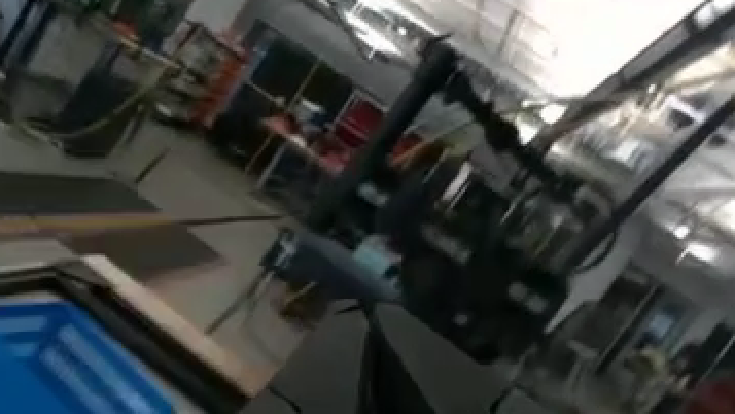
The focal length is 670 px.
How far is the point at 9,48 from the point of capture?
164.23 inches

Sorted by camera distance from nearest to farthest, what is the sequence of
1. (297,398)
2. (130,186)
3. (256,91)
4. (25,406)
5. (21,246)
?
(297,398) < (25,406) < (21,246) < (130,186) < (256,91)

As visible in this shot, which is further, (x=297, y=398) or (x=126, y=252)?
(x=126, y=252)

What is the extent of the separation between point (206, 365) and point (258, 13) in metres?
4.575

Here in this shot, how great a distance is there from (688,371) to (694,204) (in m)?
1.044

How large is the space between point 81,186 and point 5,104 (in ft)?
3.026

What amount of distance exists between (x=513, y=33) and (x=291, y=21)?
1.615 meters

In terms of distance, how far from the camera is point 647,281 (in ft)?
14.471

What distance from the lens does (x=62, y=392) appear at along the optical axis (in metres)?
0.546

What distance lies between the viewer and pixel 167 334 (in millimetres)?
751

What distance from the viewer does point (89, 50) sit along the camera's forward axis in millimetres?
4449

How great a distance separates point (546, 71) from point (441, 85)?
3.831 metres

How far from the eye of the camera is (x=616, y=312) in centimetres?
441.7

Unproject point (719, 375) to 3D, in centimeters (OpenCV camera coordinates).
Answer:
(216.3, 104.6, 428.9)

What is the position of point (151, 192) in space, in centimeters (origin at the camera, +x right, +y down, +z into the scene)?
(-146.1, -9.7, 438.6)

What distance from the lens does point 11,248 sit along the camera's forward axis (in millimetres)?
2627

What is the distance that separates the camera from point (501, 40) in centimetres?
475.3

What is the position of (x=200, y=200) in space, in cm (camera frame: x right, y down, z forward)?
(-117.6, -4.3, 460.1)

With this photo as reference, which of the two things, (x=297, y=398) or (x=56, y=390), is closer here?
(x=297, y=398)

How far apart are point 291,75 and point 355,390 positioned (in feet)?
16.609

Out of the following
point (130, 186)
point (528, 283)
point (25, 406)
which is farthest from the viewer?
point (130, 186)

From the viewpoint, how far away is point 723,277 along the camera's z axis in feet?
14.223

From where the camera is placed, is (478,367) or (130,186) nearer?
(478,367)
